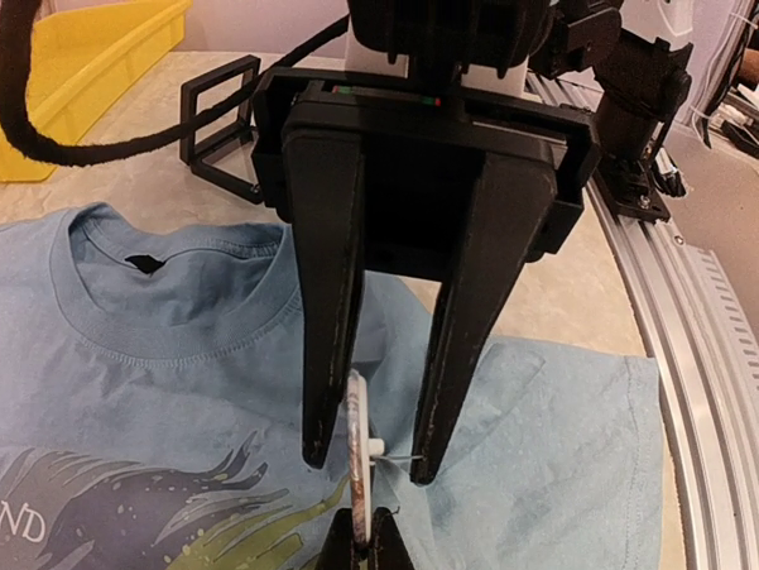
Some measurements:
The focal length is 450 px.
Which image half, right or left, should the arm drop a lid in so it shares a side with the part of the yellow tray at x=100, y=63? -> left
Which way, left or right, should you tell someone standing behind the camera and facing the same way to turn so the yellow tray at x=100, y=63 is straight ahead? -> left
